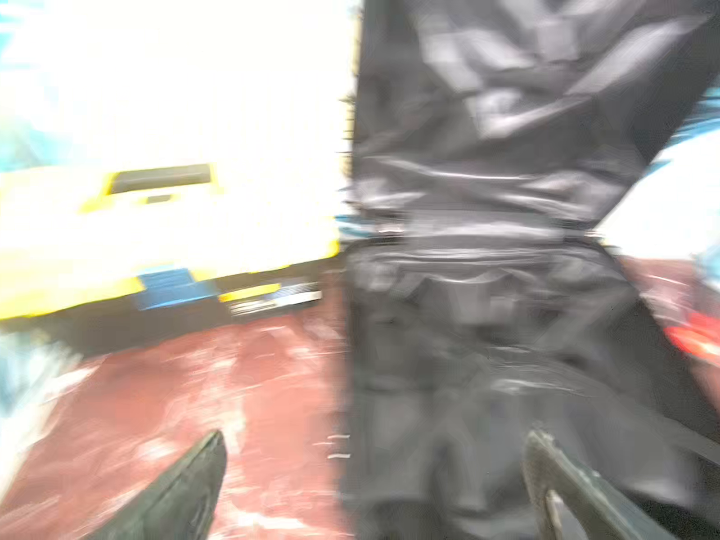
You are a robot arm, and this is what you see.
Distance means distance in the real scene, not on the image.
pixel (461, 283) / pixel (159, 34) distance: 49 cm
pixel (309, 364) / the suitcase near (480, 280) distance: 29 cm
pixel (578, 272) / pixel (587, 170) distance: 14 cm
